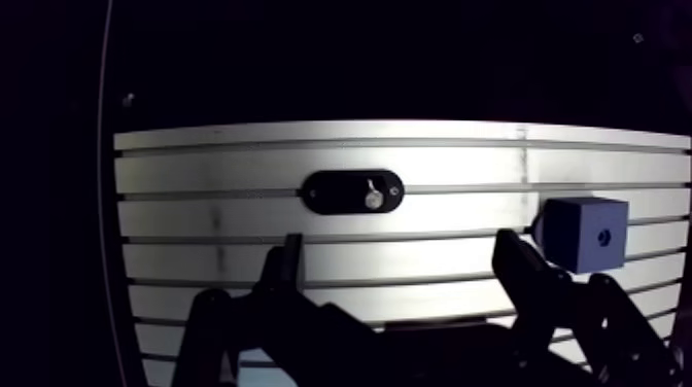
width of the black oval holder = 4 cm
max dimension of the black oval holder = 11 cm
the black oval holder seen at column 330, row 192 ↔ the blue block seen at column 585, row 234 distance = 28 cm
camera-to-blue block distance = 35 cm
